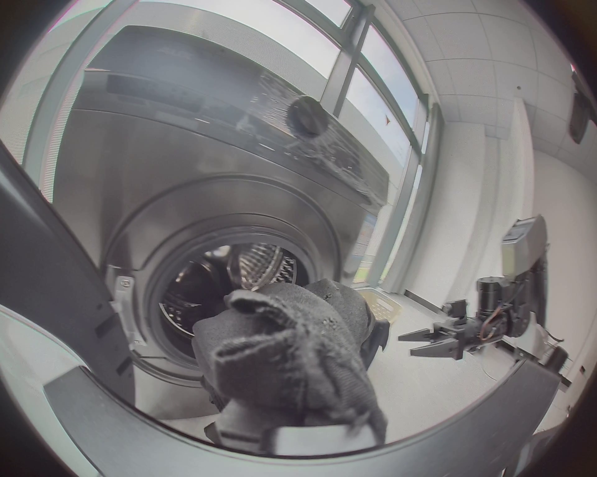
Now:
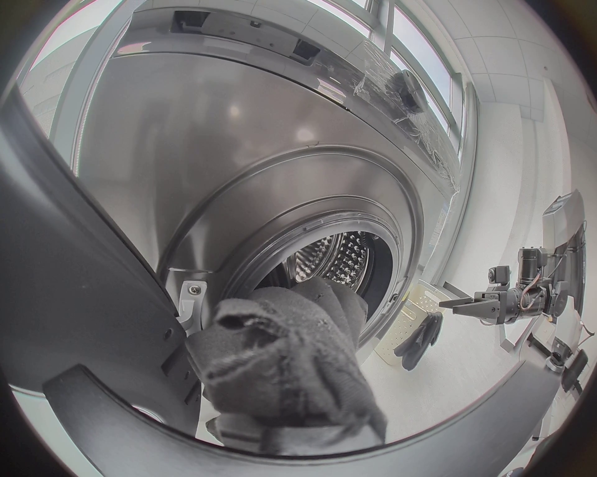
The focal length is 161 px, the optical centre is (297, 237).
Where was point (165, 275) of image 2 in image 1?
[105, 270]
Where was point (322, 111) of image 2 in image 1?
[215, 149]
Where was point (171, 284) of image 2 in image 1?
[109, 278]
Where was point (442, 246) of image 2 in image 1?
[398, 258]
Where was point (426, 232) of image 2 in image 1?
[346, 244]
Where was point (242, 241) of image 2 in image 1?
[157, 247]
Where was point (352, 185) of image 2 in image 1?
[248, 204]
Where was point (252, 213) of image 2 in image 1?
[163, 226]
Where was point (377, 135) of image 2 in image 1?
[270, 162]
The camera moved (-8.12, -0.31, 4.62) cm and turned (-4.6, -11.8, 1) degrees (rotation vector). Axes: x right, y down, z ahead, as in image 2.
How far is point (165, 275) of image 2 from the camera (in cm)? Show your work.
Same point in image 1: (105, 270)
Lens distortion: too large to triangulate
Depth by eye ≈ 11.3 cm
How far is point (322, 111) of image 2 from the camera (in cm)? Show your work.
Same point in image 1: (215, 149)
Lens distortion: too large to triangulate
Depth by eye ≈ 11.3 cm
